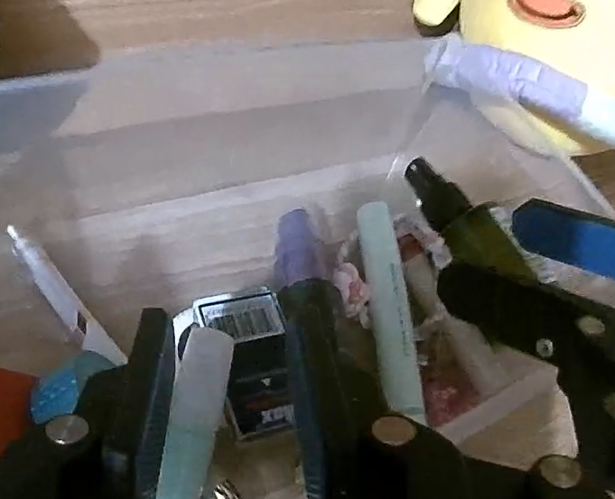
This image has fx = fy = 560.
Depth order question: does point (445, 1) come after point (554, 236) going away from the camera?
Yes
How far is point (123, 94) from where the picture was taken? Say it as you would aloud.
Nineteen centimetres
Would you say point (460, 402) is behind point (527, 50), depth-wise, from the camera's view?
No
